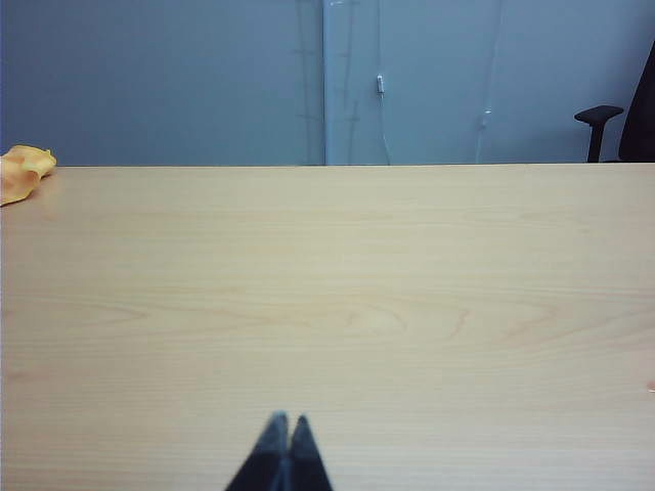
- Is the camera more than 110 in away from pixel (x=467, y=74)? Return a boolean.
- False
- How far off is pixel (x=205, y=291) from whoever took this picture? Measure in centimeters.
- 41.5 cm.
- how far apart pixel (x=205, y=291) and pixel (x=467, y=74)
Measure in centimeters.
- 160.2 cm.
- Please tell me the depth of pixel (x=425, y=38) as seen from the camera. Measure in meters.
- 1.683 m.
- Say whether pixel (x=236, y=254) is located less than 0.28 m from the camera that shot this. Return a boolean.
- False
